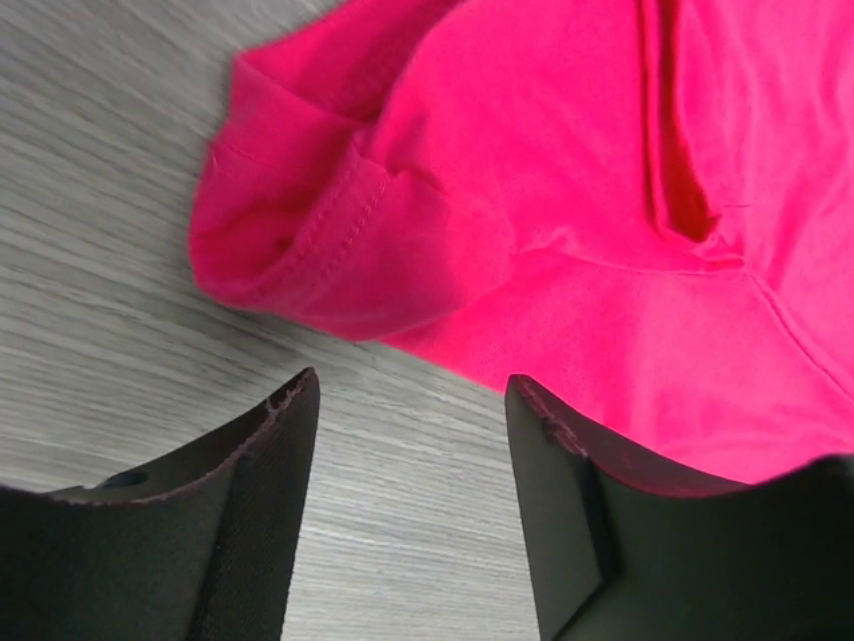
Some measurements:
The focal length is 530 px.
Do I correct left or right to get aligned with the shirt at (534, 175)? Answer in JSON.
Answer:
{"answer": "right"}
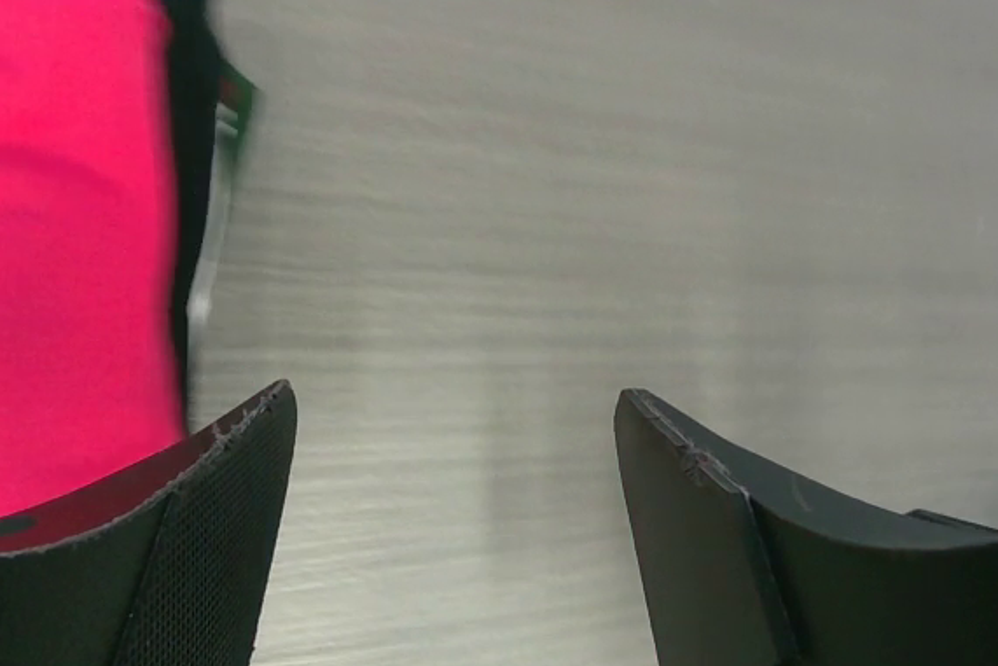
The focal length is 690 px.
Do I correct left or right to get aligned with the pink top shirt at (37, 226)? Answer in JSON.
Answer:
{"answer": "left"}
